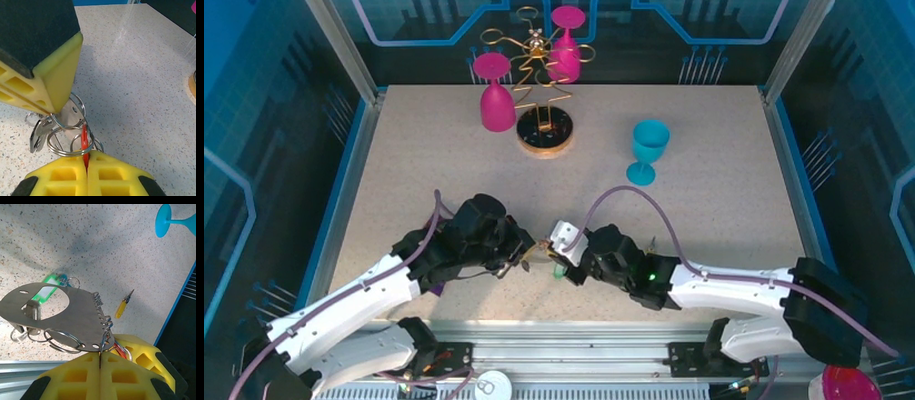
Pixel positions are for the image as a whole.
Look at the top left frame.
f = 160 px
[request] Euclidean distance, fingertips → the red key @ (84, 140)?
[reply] roughly 1.5 cm
